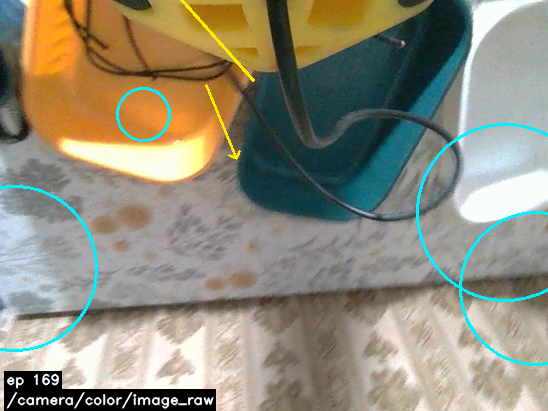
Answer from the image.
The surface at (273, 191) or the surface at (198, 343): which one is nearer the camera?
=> surface at (273, 191)
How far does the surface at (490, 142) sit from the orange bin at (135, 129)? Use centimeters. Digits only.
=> 40.5
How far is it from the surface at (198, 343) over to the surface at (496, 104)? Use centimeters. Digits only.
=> 49.0
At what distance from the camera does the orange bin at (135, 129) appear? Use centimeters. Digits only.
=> 39.8
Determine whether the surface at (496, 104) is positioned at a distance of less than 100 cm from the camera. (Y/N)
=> Y
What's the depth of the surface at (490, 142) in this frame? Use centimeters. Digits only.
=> 45.4
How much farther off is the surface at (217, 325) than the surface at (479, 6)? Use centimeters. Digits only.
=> 22.4
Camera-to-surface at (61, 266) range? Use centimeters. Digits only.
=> 51.6
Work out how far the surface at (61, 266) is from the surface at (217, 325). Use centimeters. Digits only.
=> 22.7
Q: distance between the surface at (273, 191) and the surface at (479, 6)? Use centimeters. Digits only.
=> 26.7
